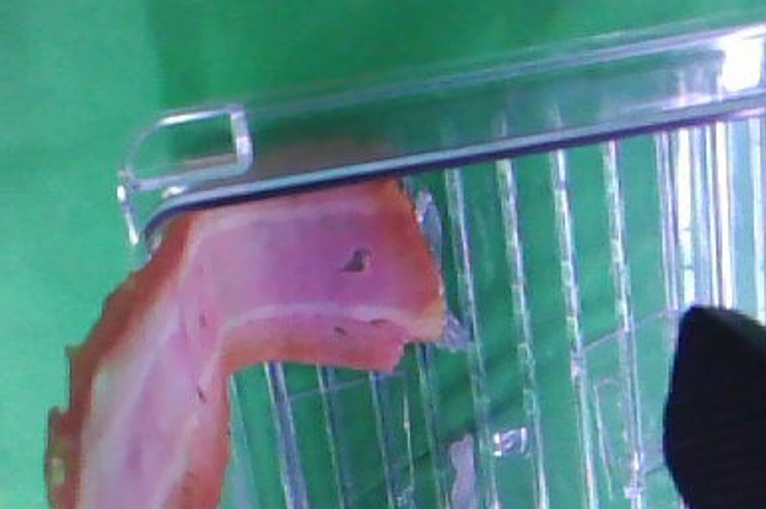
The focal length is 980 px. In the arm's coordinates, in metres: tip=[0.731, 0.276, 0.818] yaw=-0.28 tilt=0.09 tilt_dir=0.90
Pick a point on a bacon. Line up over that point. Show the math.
Bacon: pixel (323, 277)
Going straight down, the gripper lands at: (257, 187)
Error right in the picture ≈ 0.014 m
Error up in the picture ≈ -0.024 m
Picture right, in the arm's axes = (cos(yaw), sin(yaw)) = (cos(-0.28), sin(-0.28)) = (0.961, -0.276)
Picture up, in the arm's axes = (-sin(yaw), cos(yaw)) = (0.276, 0.961)
Move = error right · picture right + error up · picture up = 0.014 · (0.961, -0.276) + (-0.024) · (0.276, 0.961) = (0.007, -0.027) m
Target = tip + move = (0.731, 0.276) + (0.007, -0.027) = (0.738, 0.249) m
Distance to move = √(0.007² + (-0.027)²) = 0.028 m
Already lined up (within 0.02 m)? 0.028 ≥ 0.02, so no
